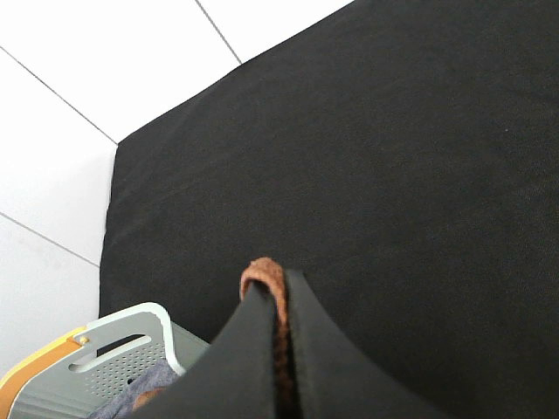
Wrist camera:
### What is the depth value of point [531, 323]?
Approximately 446mm.

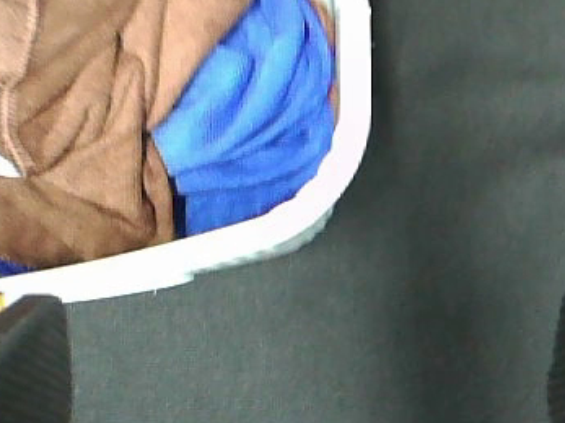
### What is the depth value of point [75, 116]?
Approximately 364mm.

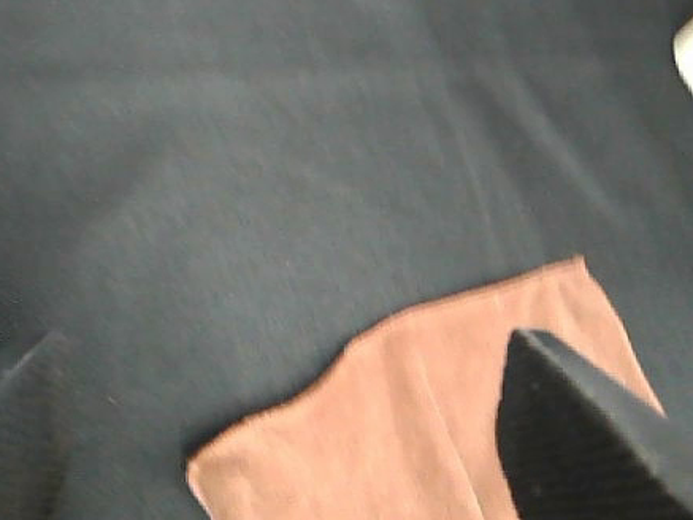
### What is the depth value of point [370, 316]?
Approximately 508mm.

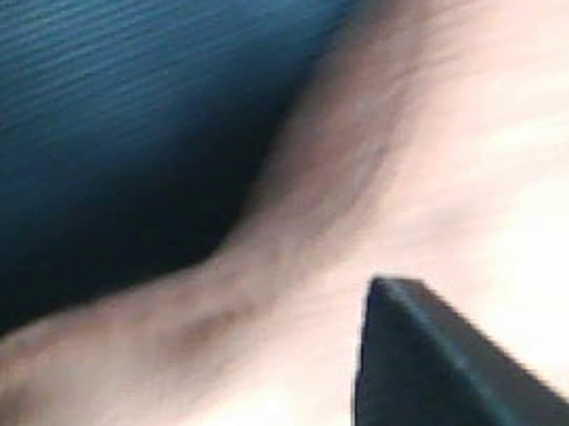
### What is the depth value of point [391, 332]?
Approximately 113mm.

